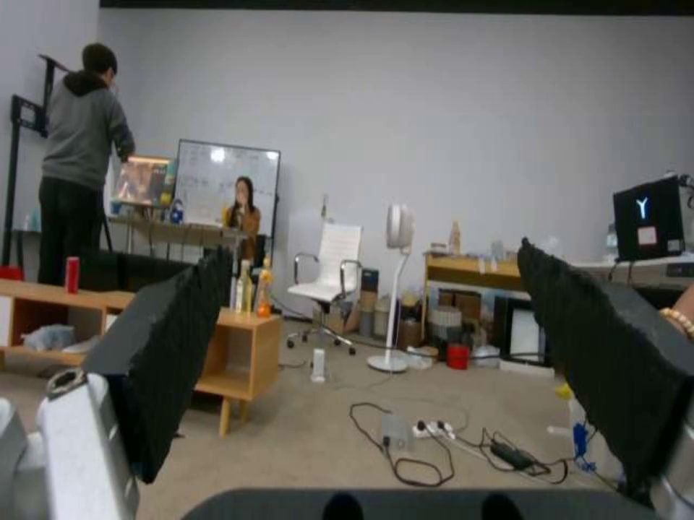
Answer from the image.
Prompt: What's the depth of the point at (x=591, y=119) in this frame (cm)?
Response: 413

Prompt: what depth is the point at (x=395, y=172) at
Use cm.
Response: 440

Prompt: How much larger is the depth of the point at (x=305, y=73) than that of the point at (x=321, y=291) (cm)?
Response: 160

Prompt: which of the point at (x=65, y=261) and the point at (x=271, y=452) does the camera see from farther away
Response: point at (x=65, y=261)

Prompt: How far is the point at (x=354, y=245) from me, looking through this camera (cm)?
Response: 327

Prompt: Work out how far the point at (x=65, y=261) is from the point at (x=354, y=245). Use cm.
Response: 217

